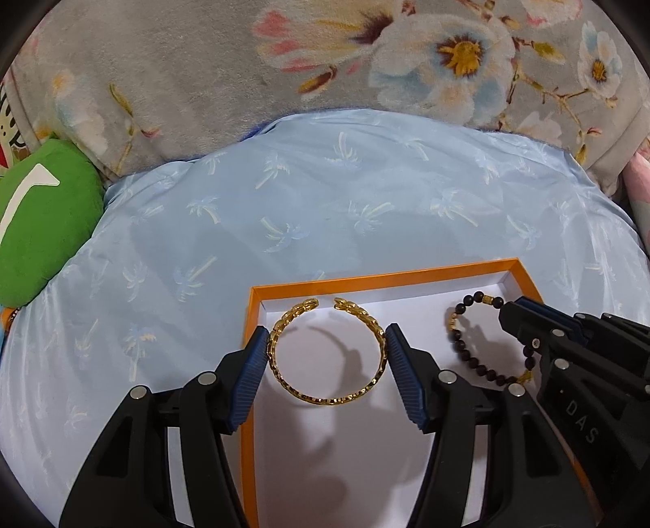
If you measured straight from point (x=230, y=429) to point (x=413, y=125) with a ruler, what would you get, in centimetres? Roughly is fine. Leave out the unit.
35
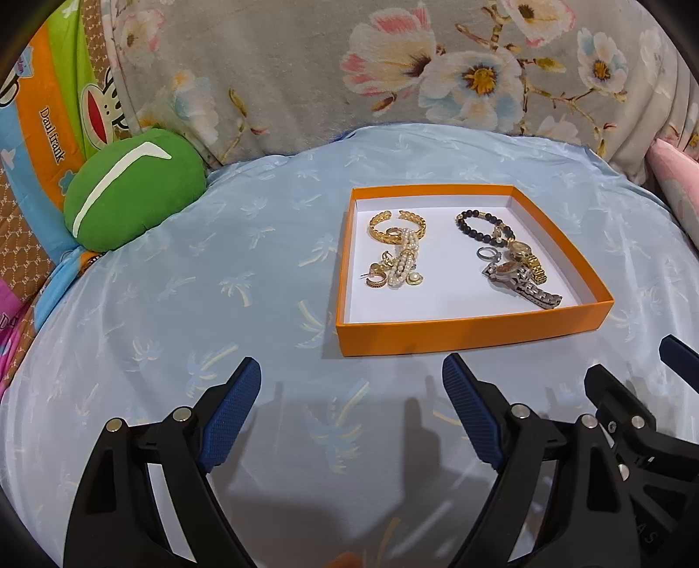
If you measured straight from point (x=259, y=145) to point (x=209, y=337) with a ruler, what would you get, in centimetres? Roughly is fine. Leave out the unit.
46
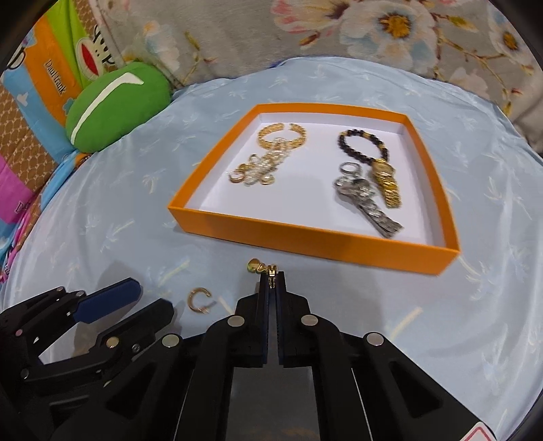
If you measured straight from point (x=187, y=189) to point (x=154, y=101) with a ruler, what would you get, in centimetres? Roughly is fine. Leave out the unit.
48
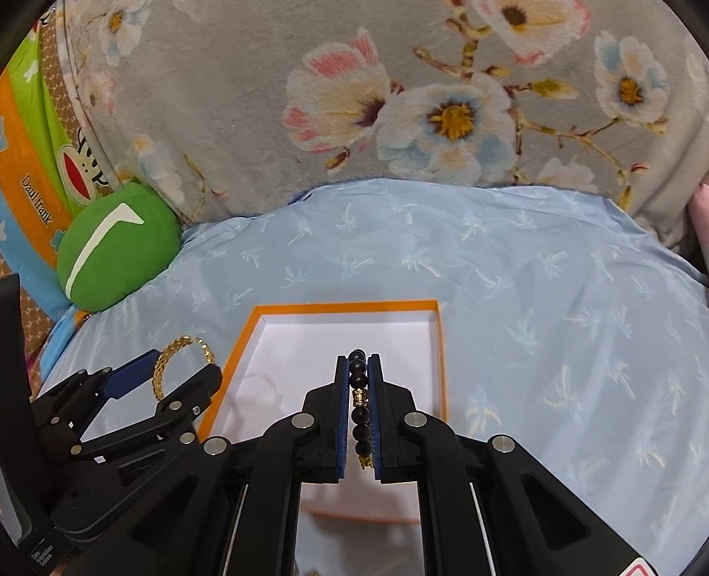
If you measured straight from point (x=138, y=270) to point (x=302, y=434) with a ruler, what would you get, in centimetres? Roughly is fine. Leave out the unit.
62
